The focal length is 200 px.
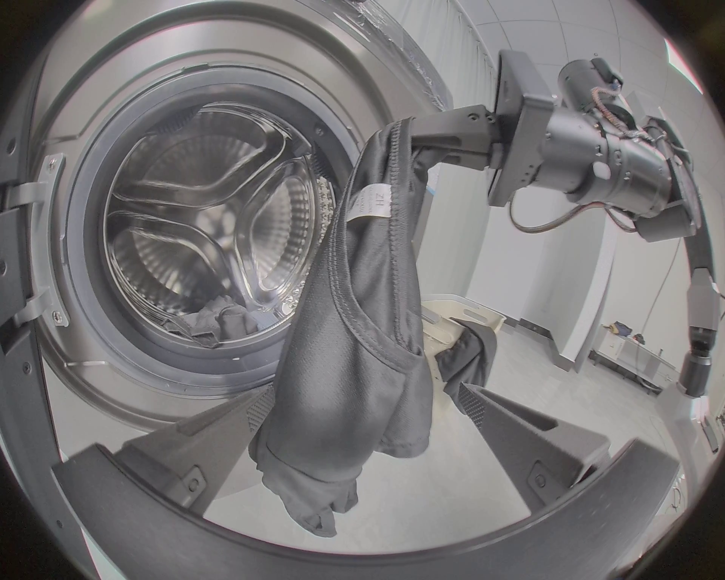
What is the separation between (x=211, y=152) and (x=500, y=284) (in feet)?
8.291

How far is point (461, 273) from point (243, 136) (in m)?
2.067

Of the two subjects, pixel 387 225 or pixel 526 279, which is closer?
pixel 387 225

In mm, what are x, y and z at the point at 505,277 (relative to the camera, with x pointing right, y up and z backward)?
(1616, 137, -1907)

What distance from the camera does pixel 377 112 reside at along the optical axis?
0.188 meters

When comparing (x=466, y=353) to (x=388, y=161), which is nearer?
(x=388, y=161)

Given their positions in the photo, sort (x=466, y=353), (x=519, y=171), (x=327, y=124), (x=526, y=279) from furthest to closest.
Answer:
1. (x=526, y=279)
2. (x=466, y=353)
3. (x=327, y=124)
4. (x=519, y=171)

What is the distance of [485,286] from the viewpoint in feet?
6.831

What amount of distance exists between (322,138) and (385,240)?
171 mm

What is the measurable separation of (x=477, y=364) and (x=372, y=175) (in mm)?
483

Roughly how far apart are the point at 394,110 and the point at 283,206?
1.134 feet

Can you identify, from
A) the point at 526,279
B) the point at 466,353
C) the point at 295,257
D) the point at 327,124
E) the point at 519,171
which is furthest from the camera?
the point at 526,279

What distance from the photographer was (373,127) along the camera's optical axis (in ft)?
0.643

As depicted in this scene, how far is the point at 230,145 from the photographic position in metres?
0.306

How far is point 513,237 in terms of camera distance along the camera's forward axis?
180.9 centimetres

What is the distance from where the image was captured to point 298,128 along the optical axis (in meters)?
0.191

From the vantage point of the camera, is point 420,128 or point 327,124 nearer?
point 420,128

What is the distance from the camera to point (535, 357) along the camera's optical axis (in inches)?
46.41

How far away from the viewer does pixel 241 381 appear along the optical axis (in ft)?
0.632

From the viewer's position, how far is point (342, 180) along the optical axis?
23.5 centimetres

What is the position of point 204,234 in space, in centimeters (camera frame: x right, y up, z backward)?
(-31.8, 11.2, -32.4)

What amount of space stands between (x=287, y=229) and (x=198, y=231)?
0.717 feet

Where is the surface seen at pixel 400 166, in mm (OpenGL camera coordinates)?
(22, 72, -102)
